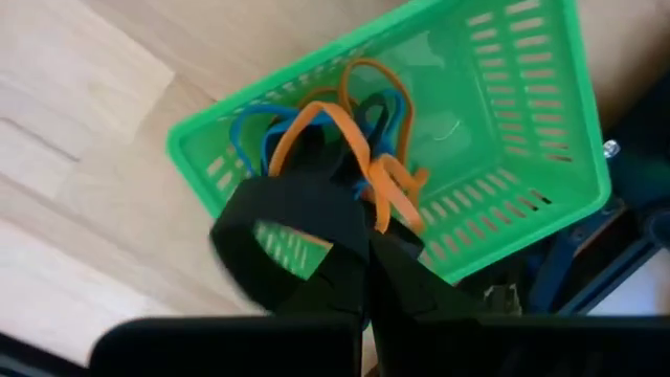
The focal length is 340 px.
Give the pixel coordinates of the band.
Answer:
(313, 214)

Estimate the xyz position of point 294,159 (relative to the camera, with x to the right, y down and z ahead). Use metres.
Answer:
(-0.017, -0.012, 0.147)

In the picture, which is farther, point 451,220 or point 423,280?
point 451,220

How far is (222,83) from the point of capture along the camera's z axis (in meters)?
0.166

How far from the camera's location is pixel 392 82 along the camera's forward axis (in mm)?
172

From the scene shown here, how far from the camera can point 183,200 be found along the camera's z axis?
18.4 centimetres

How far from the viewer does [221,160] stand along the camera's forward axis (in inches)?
5.64

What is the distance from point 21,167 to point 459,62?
0.227m

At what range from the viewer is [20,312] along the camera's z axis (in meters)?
0.195

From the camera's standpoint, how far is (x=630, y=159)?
0.182 meters

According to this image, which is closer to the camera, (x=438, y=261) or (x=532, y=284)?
(x=438, y=261)

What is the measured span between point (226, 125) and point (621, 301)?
11.80 inches

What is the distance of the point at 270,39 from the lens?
0.533 feet

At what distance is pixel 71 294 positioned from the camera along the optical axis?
0.195m

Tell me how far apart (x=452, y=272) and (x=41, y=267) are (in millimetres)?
219

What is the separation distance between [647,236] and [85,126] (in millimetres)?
307

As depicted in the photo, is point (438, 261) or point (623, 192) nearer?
point (438, 261)

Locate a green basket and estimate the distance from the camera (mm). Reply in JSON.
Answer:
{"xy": [492, 136], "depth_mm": 191}

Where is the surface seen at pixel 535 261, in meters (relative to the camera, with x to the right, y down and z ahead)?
(0.114, 0.042, 0.191)
